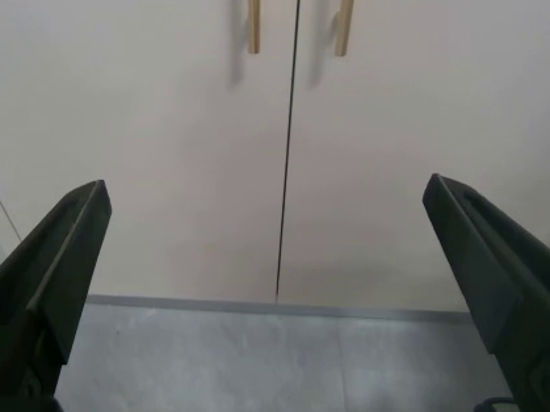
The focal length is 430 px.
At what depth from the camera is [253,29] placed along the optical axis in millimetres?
380

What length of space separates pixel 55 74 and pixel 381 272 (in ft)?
1.673

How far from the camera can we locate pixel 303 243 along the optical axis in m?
0.607

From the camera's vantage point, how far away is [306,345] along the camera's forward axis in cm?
78.8

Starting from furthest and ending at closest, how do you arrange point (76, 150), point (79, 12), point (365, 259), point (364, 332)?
point (364, 332) > point (365, 259) > point (76, 150) > point (79, 12)

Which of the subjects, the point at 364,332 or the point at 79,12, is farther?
the point at 364,332

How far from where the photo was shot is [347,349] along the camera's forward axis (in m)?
0.790

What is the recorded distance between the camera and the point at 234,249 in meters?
0.617

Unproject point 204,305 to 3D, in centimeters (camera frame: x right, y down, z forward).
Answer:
(-13.8, 19.1, 81.2)

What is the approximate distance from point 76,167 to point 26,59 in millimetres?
139

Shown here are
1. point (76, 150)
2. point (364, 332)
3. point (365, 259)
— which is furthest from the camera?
point (364, 332)

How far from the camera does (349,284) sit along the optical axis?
0.682 metres

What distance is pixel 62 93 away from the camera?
0.431m

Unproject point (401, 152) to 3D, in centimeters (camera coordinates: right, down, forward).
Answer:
(14.0, -6.0, 49.5)

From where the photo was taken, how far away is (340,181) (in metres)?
0.526

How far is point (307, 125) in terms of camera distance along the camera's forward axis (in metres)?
0.467

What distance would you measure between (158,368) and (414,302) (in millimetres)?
455

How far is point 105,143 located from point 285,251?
0.948 feet

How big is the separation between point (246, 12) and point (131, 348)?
624 mm

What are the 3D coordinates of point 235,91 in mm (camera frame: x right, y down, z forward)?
(-41, -118, 436)

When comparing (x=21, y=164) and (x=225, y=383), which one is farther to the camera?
(x=225, y=383)

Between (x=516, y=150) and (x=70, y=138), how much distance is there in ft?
1.651

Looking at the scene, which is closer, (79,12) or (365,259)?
(79,12)
